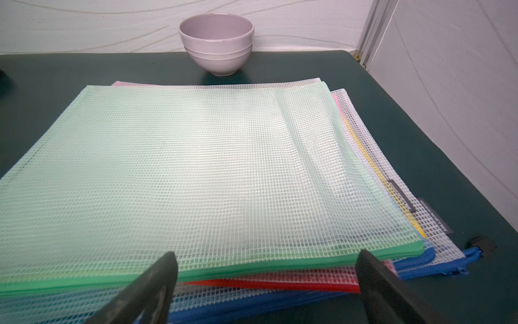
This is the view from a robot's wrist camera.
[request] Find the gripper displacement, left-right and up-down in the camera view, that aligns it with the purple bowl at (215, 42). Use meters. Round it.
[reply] 0.07 m left; 0.11 m up
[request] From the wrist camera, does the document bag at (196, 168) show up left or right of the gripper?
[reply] left
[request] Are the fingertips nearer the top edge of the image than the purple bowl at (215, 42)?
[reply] no
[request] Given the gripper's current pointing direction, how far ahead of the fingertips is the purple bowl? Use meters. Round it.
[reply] 0.23 m
